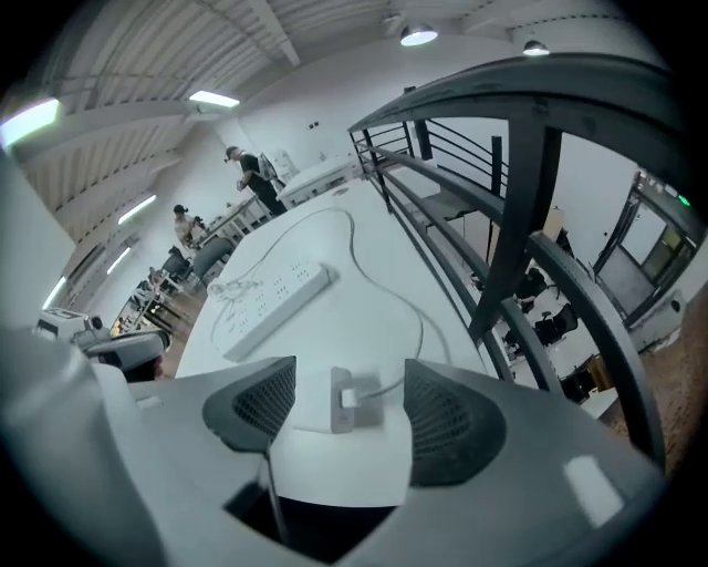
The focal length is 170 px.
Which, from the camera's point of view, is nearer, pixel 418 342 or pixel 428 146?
pixel 418 342

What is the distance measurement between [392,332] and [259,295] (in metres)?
0.235

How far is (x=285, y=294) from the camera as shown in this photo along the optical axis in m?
0.247

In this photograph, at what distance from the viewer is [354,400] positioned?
0.387 feet

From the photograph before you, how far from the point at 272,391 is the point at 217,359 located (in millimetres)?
300

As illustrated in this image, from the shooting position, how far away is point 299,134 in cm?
265.2

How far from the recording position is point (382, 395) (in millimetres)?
135

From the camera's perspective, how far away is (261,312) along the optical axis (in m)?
0.238

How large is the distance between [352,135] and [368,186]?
2.230 meters

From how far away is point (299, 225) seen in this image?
0.484 m

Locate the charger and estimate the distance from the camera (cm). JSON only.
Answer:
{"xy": [329, 401], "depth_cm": 11.3}

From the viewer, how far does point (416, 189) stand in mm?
2470

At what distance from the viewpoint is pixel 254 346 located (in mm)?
231

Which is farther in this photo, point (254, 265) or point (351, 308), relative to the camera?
point (254, 265)

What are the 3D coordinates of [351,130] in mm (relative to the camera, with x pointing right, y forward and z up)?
(-9, 1641, 1833)

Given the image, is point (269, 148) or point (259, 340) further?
point (269, 148)

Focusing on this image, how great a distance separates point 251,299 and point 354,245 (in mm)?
212

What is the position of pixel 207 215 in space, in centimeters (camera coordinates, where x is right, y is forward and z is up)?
(-362.9, 325.1, 160.9)
